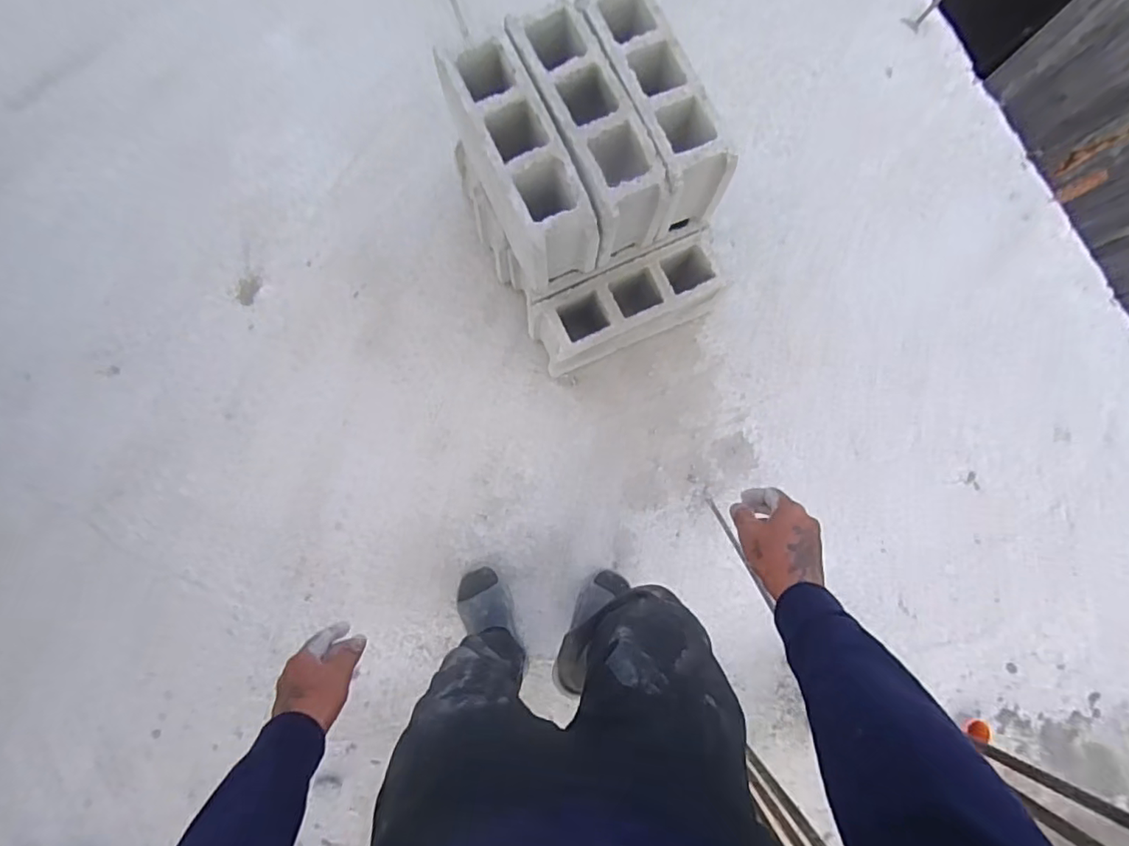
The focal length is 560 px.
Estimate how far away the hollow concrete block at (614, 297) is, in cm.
115.5
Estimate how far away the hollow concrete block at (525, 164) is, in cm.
97.9
